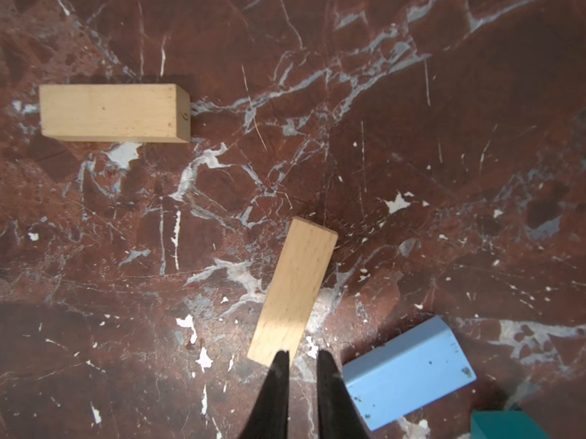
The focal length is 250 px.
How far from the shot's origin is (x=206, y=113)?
0.140 m

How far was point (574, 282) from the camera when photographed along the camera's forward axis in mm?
126

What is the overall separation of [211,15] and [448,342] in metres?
0.202

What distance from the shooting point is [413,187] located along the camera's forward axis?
13.1 cm

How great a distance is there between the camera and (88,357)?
0.161 m

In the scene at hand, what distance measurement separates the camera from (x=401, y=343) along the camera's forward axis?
0.427 feet

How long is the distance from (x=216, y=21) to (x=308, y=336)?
0.171m

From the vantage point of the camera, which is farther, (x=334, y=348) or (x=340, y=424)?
(x=334, y=348)

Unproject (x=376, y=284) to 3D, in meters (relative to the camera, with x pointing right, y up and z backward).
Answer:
(0.047, -0.034, -0.137)

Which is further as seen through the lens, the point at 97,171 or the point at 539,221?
the point at 97,171

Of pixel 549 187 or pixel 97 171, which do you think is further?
pixel 97 171

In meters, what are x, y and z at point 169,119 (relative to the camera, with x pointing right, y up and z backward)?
(-0.062, 0.047, -0.128)

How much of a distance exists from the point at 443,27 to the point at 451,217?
0.091 m

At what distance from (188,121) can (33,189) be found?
0.106m

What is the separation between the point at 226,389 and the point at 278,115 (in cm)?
15.4

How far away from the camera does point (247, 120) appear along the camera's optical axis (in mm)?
138

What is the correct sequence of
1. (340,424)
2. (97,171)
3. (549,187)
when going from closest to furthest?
(340,424)
(549,187)
(97,171)

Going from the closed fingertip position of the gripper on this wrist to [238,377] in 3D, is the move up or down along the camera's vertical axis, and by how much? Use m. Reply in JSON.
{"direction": "down", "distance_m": 0.039}

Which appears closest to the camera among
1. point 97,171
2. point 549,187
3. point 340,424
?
point 340,424

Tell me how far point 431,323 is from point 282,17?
172mm

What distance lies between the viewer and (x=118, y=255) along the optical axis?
0.153 m

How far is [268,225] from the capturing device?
0.464 ft

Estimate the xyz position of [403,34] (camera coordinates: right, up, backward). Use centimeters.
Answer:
(5.7, 8.9, -12.6)

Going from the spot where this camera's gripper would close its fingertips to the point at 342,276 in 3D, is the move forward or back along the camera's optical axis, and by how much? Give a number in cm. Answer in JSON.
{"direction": "forward", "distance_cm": 4.5}

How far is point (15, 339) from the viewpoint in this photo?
0.165m

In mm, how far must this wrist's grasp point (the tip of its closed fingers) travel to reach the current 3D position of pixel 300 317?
35

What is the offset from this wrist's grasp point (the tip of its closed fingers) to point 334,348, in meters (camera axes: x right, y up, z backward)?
(0.022, -0.019, -0.049)
